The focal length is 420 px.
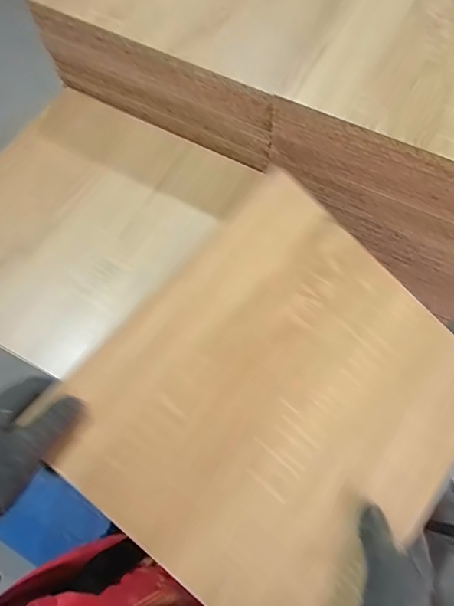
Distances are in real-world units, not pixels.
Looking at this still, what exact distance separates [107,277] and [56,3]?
354 millimetres

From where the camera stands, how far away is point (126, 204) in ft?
1.929

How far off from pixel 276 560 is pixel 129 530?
14.0 centimetres

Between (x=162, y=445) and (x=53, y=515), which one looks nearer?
(x=162, y=445)

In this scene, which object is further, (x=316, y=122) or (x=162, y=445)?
(x=316, y=122)

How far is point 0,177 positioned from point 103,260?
0.188m

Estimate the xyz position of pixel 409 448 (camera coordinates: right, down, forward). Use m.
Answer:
(0.194, 0.152, 0.449)

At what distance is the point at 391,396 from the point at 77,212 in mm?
454

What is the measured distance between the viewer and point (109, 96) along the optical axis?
639 millimetres

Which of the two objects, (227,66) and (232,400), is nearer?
(232,400)

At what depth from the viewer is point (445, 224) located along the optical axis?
20.02 inches

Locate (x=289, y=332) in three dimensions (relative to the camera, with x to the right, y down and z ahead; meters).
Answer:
(0.066, 0.030, 0.450)

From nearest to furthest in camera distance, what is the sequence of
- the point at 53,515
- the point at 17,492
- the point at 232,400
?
the point at 17,492 < the point at 232,400 < the point at 53,515

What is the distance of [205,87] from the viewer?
0.514 m

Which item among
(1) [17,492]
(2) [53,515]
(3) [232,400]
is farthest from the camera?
(2) [53,515]

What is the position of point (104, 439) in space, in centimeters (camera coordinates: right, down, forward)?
(-10.8, 12.0, 39.4)

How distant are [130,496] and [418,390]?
0.306m

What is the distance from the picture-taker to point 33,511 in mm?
1162

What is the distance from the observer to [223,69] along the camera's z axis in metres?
0.488

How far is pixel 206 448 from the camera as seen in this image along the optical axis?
424mm

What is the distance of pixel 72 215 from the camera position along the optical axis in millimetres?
575

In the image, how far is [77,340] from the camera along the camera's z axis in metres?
0.507

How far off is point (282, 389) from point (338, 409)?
6.3cm
